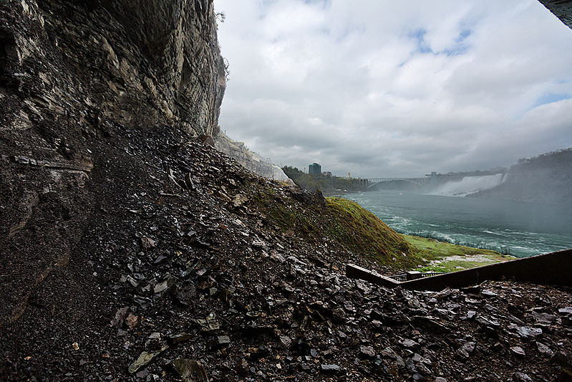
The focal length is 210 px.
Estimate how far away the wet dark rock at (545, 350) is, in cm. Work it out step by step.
Opposite edges: (536, 344), (553, 353)
Physical span ≈ 30.0 cm
Apparent span = √((553 − 536)² + (353 − 344)²) = 19 px
Depth = focal length × physical span ÷ apparent span = 210 × 30.0 ÷ 19 = 331.6 cm
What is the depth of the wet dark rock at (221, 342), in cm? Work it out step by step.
Opposite edges: (209, 346), (230, 340)
Physical span ≈ 33.8 cm
Apparent span = √((230 − 209)² + (346 − 340)²) = 22 px
Depth = focal length × physical span ÷ apparent span = 210 × 33.8 ÷ 22 = 322.6 cm
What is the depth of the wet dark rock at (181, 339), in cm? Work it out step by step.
Opposite edges: (168, 342), (191, 335)
Physical span ≈ 35.7 cm
Apparent span = √((191 − 168)² + (342 − 335)²) = 24 px
Depth = focal length × physical span ÷ apparent span = 210 × 35.7 ÷ 24 = 312.4 cm
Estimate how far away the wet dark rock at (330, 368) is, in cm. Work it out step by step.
Opposite edges: (320, 368), (341, 368)
Physical span ≈ 29.2 cm
Apparent span = 341 − 320 = 21 px
Depth = focal length × physical span ÷ apparent span = 210 × 29.2 ÷ 21 = 292.0 cm
